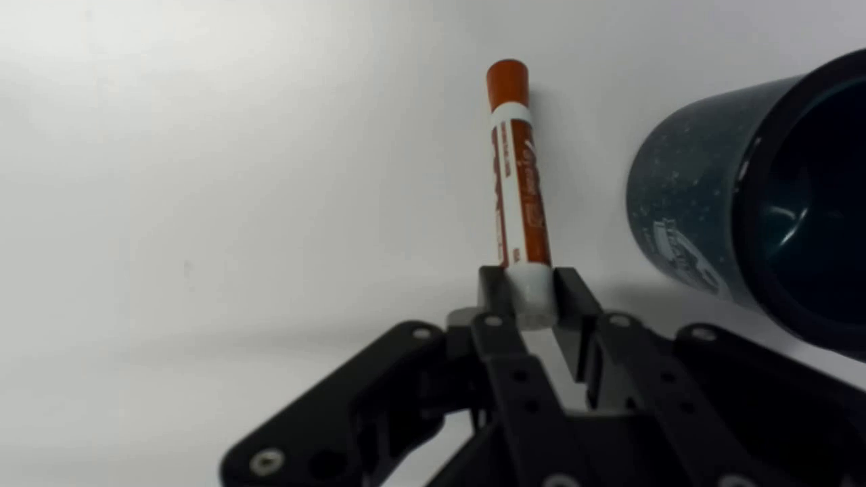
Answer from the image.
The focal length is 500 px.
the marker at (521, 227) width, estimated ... 1.6 cm.
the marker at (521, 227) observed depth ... 17.5 cm.
